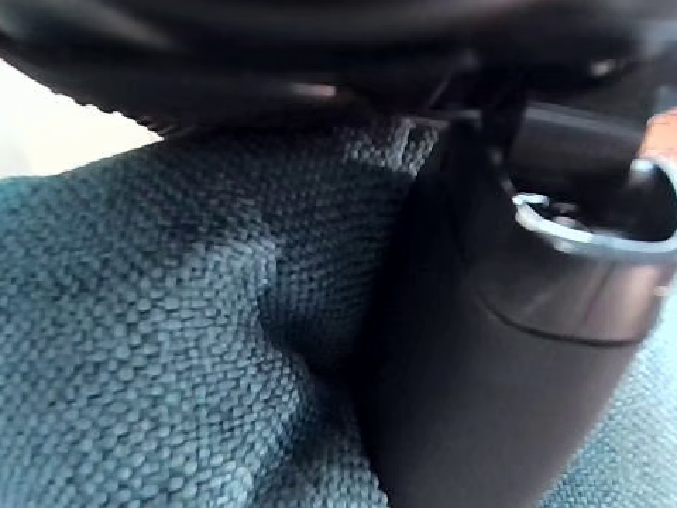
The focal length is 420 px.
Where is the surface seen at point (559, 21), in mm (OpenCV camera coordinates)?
(24, -25, 46)

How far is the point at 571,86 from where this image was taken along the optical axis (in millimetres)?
51

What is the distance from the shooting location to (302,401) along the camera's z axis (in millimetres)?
55

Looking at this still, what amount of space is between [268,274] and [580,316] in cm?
3.8

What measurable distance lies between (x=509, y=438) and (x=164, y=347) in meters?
0.044

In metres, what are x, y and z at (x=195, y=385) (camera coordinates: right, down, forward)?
(-0.017, 0.016, 0.050)

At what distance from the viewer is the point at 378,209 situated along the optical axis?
0.200 ft

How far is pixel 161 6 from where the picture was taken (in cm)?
4.5

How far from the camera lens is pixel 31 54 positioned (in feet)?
0.168

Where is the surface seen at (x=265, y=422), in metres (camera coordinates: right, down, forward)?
(-0.009, 0.021, 0.052)

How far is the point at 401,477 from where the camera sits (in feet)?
0.184

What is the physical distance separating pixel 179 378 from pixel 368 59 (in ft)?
0.144

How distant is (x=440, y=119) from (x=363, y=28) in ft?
0.055

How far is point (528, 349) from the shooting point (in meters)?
0.050

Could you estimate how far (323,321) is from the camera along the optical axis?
58 millimetres

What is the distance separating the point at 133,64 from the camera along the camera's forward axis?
51 millimetres
